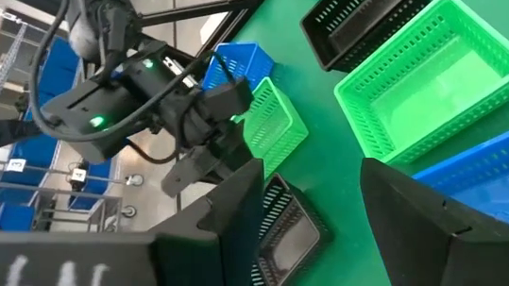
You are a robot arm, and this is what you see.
In the photo, does the mid-table blue basket at (508, 173) appear to the left of the hand? Answer: No
How far forward, along the gripper's axis, is the mid-table blue basket at (508, 173) from the tips of the jaws in cm? Answer: Estimated 12.9 cm.
To aim straight at the mid-table blue basket at (508, 173), how far up or down in the gripper's frame should the gripper travel in cm? Answer: Around 7.8 cm down, I think.
